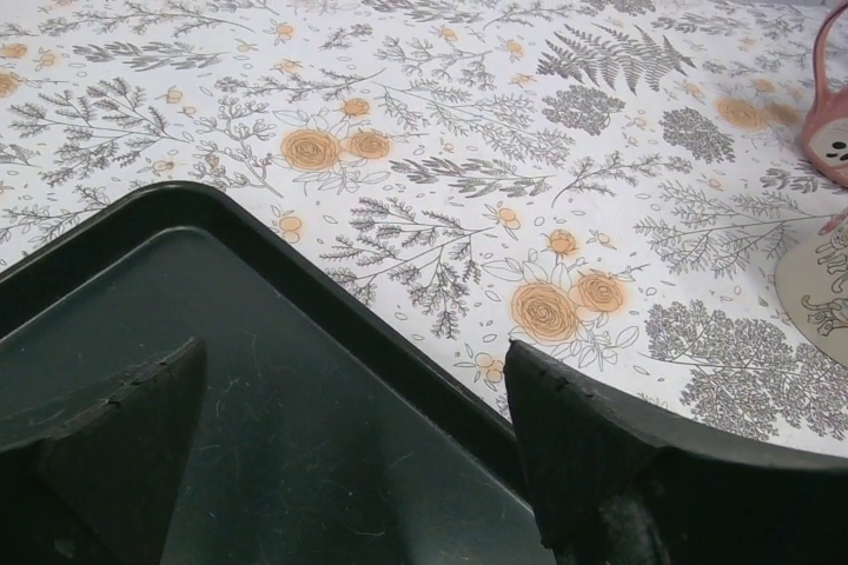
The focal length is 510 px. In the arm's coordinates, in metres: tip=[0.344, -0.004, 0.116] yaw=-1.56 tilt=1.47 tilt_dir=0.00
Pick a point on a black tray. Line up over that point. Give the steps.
Black tray: pixel (355, 465)
Spot straight below the gripper: (332, 454)
Offset right in the image: about 0.011 m
Offset up in the image: about -0.005 m
Image right, in the arm's axes = (cos(yaw), sin(yaw)) = (cos(-1.56), sin(-1.56)) = (0.011, -1.000)
Image up, in the arm's axes = (-sin(yaw), cos(yaw)) = (1.000, 0.011)
Move = offset right * image right + offset up * image up = 0.011 * (0.011, -1.000) + (-0.005) * (1.000, 0.011) = (-0.005, -0.011) m
Target = tip + move = (0.344, -0.004) + (-0.005, -0.011) = (0.339, -0.015) m
Distance to move = sqrt((-0.005)^2 + (-0.011)^2) = 0.012 m
Lined up before moving (within 0.02 m)? 0.012 < 0.02, so yes
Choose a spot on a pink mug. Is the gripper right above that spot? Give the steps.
Pink mug: pixel (829, 123)
Spot straight below the gripper: (332, 454)
Offset right in the image: about 0.358 m
Offset up in the image: about 0.239 m
Image right, in the arm's axes = (cos(yaw), sin(yaw)) = (cos(-1.56), sin(-1.56)) = (0.011, -1.000)
Image up, in the arm's axes = (-sin(yaw), cos(yaw)) = (1.000, 0.011)
Move = offset right * image right + offset up * image up = 0.358 * (0.011, -1.000) + 0.239 * (1.000, 0.011) = (0.243, -0.355) m
Target = tip + move = (0.344, -0.004) + (0.243, -0.355) = (0.587, -0.359) m
Distance to move = sqrt(0.243^2 + (-0.355)^2) = 0.430 m
Lined up (within 0.02 m)? 0.430 >= 0.02, so no
